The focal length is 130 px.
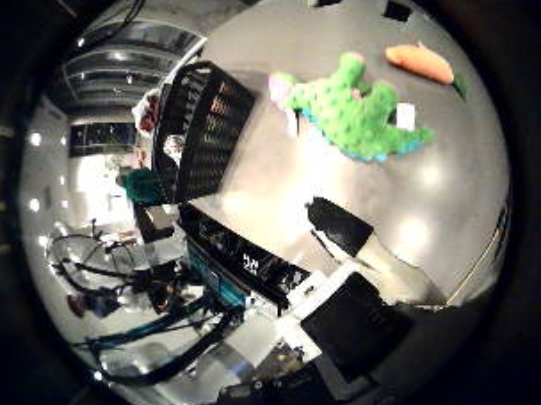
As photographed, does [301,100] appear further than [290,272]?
No

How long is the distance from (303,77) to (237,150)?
0.235 metres

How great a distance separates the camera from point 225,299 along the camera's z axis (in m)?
0.384

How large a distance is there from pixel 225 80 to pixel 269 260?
471 mm

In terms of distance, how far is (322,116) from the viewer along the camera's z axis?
157 millimetres

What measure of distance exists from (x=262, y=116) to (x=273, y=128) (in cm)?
4.7

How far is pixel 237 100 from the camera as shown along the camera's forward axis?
235 mm

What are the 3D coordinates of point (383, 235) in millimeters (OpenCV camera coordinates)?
(190, 57, 180)

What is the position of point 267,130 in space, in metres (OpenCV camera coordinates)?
(-0.005, -0.159, 0.271)

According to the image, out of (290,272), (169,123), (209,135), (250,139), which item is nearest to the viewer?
(209,135)

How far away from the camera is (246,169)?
321 mm

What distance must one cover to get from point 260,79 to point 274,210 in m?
0.332

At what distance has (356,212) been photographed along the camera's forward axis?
0.203 m

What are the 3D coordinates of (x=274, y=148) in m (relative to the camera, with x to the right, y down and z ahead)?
(0.010, -0.115, 0.269)

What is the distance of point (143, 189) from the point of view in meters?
1.560

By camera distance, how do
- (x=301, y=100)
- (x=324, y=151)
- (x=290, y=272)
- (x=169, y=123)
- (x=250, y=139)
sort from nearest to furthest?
(x=301, y=100) → (x=324, y=151) → (x=250, y=139) → (x=169, y=123) → (x=290, y=272)

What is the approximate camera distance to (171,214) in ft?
6.084

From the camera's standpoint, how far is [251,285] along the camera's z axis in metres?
0.309

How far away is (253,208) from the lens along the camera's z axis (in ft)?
1.073

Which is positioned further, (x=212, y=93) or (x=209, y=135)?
(x=209, y=135)

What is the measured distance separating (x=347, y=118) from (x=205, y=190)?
0.370 m

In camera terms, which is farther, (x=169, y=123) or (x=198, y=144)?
(x=169, y=123)

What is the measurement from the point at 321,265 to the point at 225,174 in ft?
1.109
